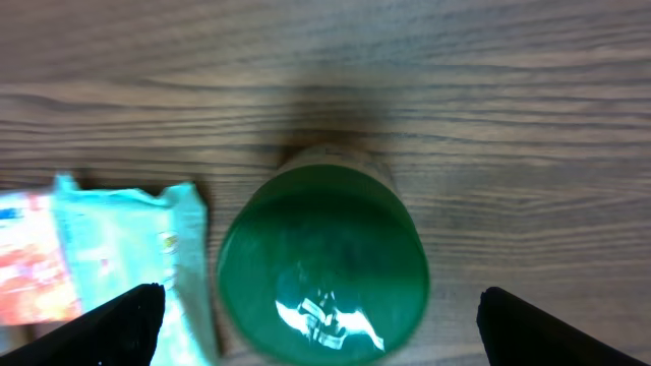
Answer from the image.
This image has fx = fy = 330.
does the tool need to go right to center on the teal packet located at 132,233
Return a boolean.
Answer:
false
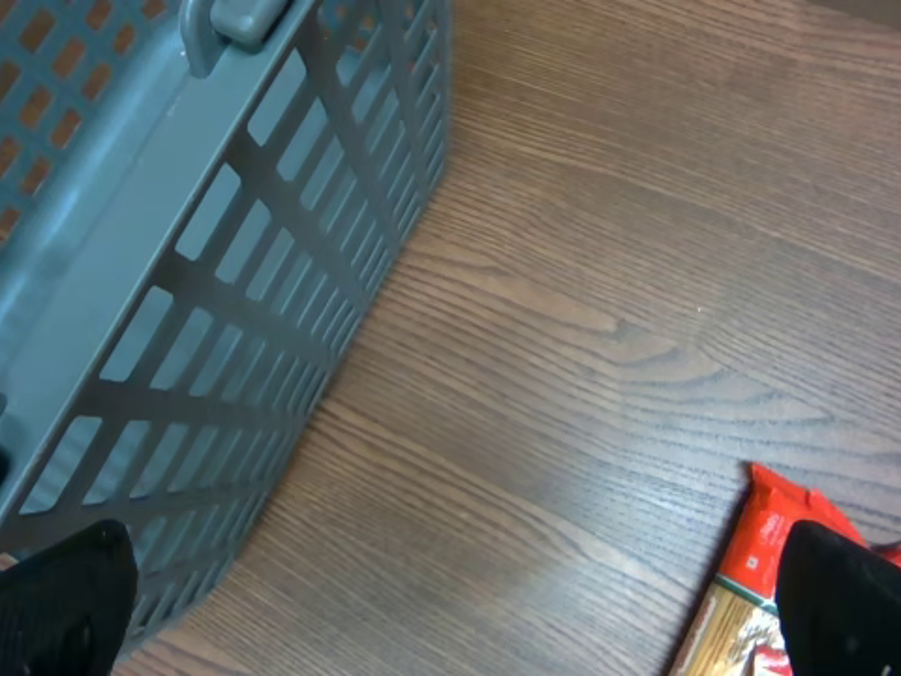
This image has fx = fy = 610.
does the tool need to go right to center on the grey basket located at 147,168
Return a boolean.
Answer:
false
